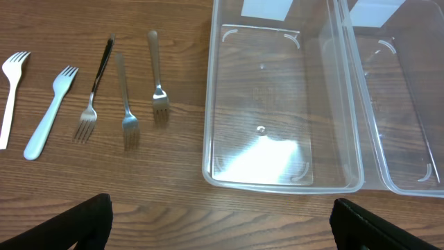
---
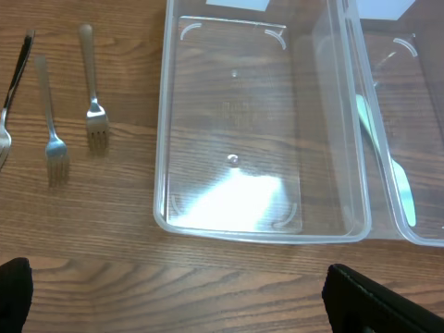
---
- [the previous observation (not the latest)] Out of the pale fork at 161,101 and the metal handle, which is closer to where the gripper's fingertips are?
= pale fork
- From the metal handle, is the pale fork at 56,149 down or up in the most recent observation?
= down
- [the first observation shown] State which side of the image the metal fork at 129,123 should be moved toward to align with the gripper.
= right
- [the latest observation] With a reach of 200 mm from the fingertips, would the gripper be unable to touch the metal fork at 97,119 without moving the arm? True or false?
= true
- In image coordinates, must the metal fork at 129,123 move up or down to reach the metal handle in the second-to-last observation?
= up
